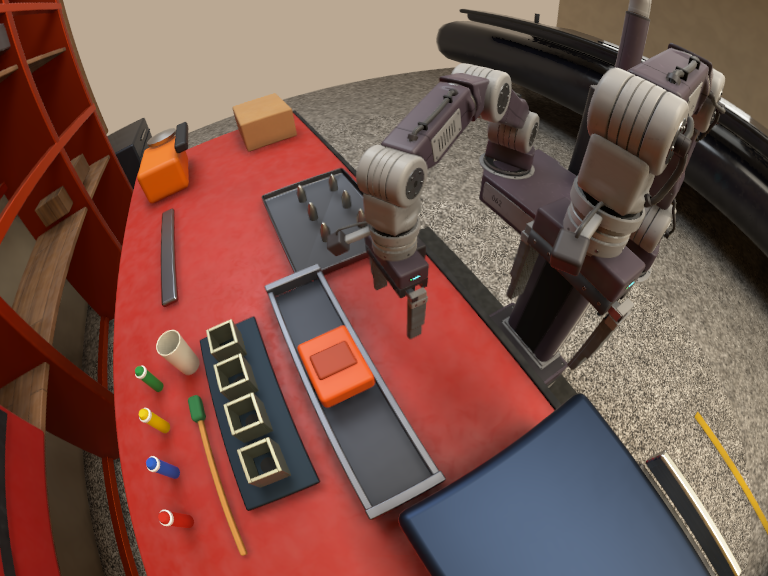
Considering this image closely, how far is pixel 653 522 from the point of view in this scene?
260mm

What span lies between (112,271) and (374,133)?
2.603 metres

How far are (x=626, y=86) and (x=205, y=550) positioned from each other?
0.792 m

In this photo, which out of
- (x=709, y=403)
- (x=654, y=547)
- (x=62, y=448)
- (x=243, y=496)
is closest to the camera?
(x=654, y=547)

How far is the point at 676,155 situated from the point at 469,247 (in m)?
1.723

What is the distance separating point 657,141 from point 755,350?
9.240ft

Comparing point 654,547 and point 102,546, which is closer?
point 654,547

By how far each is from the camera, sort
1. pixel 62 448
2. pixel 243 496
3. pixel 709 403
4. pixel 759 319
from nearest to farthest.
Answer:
pixel 243 496 → pixel 62 448 → pixel 709 403 → pixel 759 319

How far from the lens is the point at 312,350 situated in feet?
1.848

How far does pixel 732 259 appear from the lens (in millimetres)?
1903

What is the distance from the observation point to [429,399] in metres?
0.588

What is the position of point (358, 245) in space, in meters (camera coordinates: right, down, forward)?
(-0.064, -0.106, 0.843)

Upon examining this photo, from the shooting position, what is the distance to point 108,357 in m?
1.611

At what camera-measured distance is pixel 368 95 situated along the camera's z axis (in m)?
3.930

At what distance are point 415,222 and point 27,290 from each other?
5.545 feet

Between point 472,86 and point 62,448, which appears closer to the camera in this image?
point 472,86

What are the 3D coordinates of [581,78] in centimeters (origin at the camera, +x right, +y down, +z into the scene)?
(164.7, -174.7, 212.5)

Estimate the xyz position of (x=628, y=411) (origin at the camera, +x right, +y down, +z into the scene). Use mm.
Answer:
(1209, 611, 1301)

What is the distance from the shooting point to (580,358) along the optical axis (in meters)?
0.329

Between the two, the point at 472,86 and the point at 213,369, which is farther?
the point at 213,369

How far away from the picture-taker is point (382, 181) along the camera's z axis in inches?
14.39

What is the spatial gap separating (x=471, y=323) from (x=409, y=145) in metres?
0.426

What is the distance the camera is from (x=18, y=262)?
115.7 centimetres
